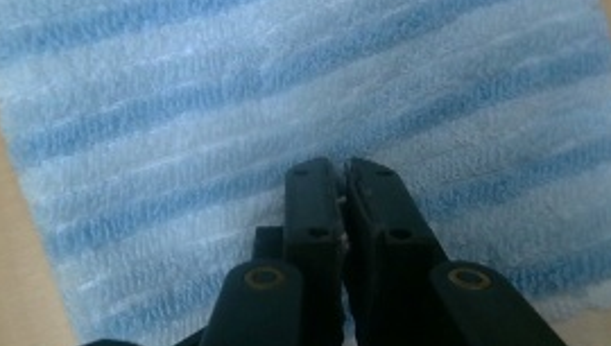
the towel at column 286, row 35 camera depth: 121 millimetres
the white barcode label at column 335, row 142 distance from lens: Not in view
